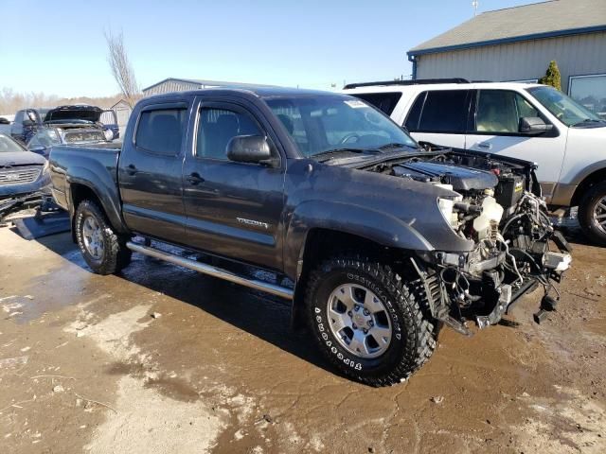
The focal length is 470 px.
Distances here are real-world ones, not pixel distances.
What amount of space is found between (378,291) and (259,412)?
1.07 metres

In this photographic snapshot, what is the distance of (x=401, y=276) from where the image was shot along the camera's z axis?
9.78 ft

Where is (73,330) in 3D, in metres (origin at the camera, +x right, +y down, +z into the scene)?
(-2.05, 0.93, 4.24)

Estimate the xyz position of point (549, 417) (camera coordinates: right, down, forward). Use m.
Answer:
(1.48, 1.14, 2.84)

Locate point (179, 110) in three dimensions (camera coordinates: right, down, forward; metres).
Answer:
(-1.14, -1.08, 4.36)

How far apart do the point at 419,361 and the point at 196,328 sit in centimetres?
206

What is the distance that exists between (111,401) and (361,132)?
111 inches

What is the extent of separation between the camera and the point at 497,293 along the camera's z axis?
2.96m

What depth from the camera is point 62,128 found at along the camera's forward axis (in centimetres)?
1273

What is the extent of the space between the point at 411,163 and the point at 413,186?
2.58ft

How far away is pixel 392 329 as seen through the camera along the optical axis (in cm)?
302

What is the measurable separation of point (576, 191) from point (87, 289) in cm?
602

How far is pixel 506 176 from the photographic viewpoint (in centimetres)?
368

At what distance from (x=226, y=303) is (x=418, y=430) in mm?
2467

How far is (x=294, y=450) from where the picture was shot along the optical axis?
2.65 metres

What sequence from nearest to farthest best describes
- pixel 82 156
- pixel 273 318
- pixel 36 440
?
pixel 36 440, pixel 273 318, pixel 82 156

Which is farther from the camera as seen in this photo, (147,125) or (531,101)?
(531,101)

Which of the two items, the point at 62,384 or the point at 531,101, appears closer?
the point at 62,384

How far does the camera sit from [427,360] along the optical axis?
10.3ft

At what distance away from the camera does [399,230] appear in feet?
9.24

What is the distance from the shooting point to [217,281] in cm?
534

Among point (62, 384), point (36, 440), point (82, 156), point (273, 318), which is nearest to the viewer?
point (36, 440)

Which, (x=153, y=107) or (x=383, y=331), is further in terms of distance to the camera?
(x=153, y=107)
